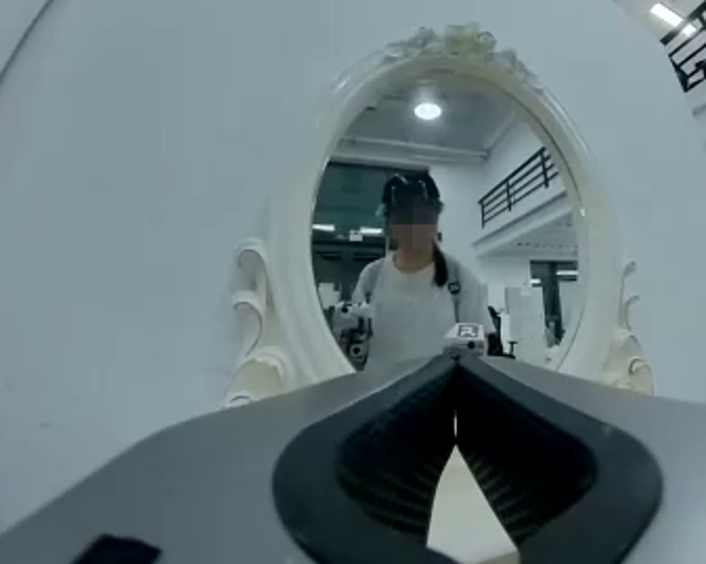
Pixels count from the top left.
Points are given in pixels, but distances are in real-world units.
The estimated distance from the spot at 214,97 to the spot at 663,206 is 930 mm.
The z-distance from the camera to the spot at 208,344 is 421 mm.
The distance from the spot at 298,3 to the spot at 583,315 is 763 mm.
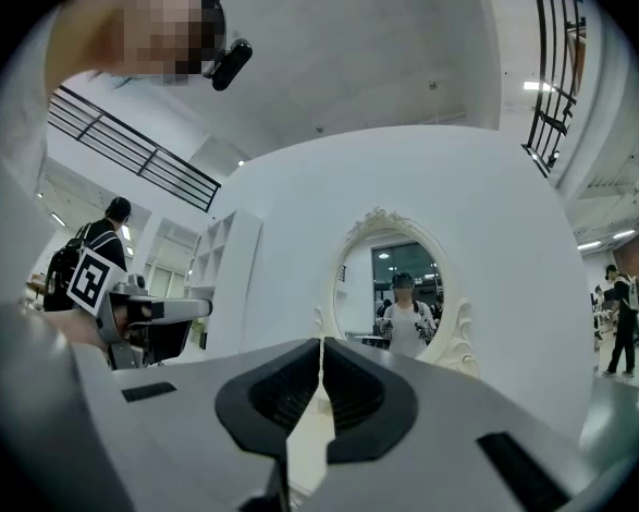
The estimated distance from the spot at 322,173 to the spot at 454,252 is 1015 mm.
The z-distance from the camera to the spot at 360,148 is 1038 mm.
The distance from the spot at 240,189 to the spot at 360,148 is 1934 mm.
